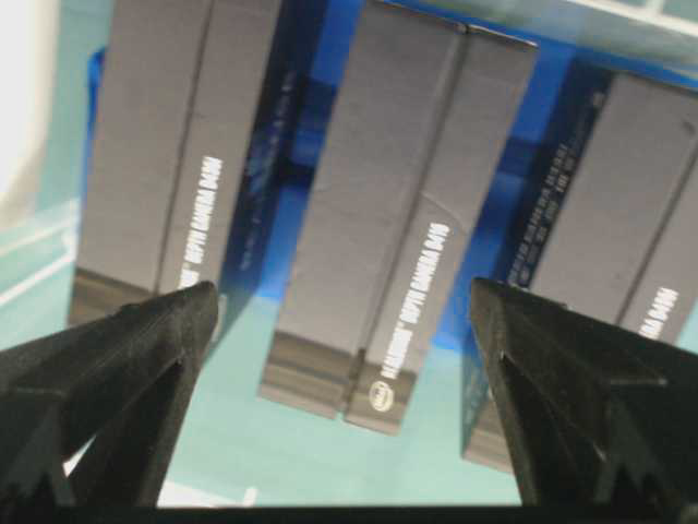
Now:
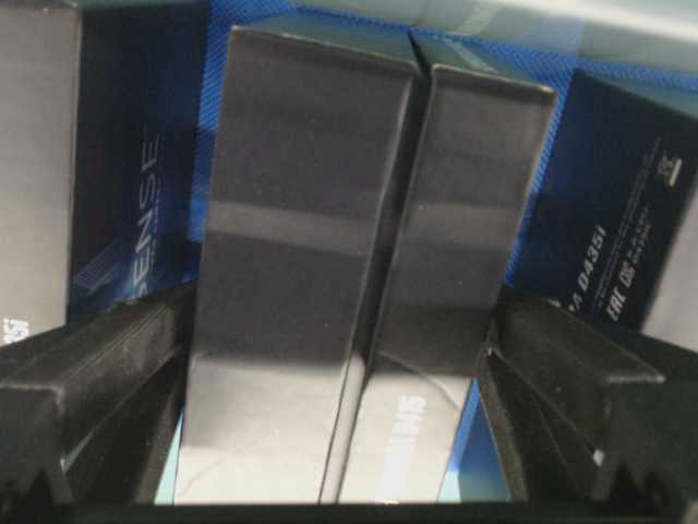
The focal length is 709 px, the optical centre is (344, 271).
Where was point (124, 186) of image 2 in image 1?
[274, 94]
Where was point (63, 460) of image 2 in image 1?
on the gripper
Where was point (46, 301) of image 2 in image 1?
[232, 147]
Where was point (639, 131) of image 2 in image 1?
[587, 84]
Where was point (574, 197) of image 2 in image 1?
[553, 134]
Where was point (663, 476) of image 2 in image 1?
on the gripper
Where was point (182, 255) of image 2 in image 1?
[285, 166]
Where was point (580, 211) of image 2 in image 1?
[554, 140]
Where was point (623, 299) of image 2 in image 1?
[565, 177]
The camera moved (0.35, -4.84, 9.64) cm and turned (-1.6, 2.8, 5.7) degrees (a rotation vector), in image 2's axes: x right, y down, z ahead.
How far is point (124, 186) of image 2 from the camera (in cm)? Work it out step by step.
Same point in image 1: (274, 94)
Lens distortion: small
Corrected for the turn = (274, 94) rotated by (1.6, -2.8, -5.7) degrees = (220, 81)
Disparity in y = 81 - 186 = -105 px
Pixels from centre = 81 - 271 = -190 px
Depth = (focal length * move down - pixels from centre * move ahead) / disparity = (709 * (-4.84) - (-190) * 9.64) / (-105) = (-3431.56 - (-1831.6)) / (-105) = -1599.96 / (-105) = 15.2 cm
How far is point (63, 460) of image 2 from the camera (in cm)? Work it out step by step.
Same point in image 1: it moves with the camera, so can't triangulate
Estimated depth: about 9.3 cm
